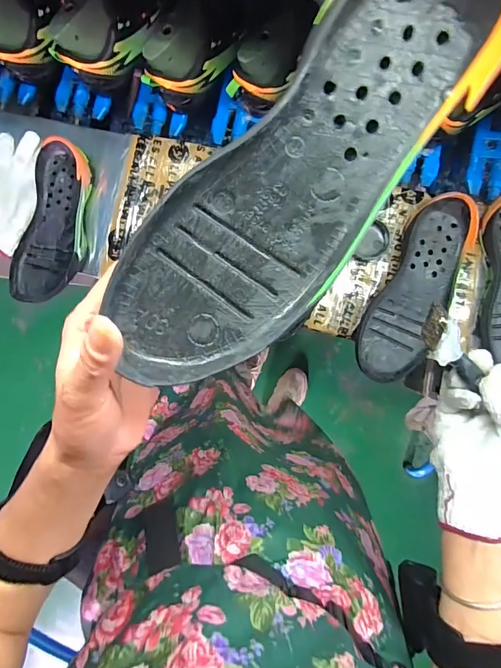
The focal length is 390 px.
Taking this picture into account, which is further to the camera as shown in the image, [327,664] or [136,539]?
[136,539]

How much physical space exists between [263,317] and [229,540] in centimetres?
25.3

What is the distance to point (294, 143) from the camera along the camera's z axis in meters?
0.20

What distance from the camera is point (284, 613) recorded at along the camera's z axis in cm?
28.3

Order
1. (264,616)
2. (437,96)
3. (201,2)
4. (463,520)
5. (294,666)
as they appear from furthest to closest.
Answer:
1. (201,2)
2. (463,520)
3. (264,616)
4. (294,666)
5. (437,96)

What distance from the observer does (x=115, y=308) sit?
0.697ft

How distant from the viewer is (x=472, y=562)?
0.38m

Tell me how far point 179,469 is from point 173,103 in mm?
532

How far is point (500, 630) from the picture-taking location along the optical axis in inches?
14.42

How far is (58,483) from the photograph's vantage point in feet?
0.83

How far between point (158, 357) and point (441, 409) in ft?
1.09

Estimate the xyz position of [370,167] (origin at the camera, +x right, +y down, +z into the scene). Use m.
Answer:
(0.066, -0.093, 0.211)

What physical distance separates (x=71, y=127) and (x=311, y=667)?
70.4 cm

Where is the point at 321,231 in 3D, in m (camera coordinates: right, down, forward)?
(0.040, -0.060, 0.223)

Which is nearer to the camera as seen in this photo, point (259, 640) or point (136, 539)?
point (259, 640)

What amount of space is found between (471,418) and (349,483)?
222 millimetres

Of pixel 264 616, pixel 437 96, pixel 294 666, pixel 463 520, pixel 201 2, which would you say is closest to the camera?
pixel 437 96

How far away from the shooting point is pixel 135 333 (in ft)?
0.72

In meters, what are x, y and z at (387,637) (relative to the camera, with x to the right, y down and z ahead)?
(0.119, 0.263, 0.389)

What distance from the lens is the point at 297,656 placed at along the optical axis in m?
0.25

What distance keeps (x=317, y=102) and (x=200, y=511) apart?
1.212 ft

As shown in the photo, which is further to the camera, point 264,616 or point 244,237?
point 264,616

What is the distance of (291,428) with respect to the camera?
2.387 feet
